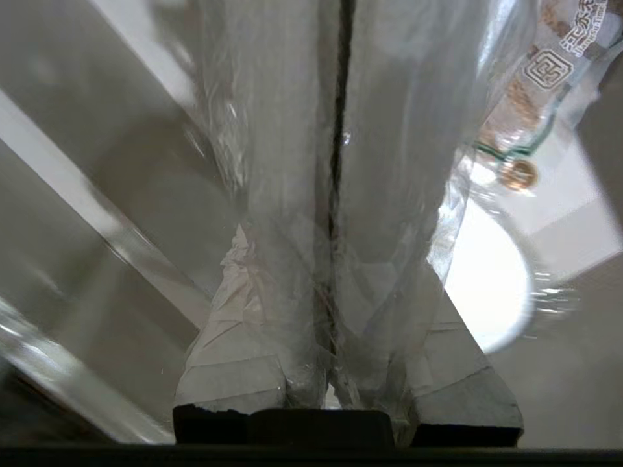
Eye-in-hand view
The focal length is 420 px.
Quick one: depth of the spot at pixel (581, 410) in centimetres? 27.9 cm
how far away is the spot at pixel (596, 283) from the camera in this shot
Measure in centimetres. 34.7 cm
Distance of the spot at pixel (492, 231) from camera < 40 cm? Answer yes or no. yes
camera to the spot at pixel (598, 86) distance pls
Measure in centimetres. 28.6 cm
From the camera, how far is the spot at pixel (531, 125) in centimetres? 27.5 cm
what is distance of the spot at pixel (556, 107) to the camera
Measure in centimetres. 27.6 cm
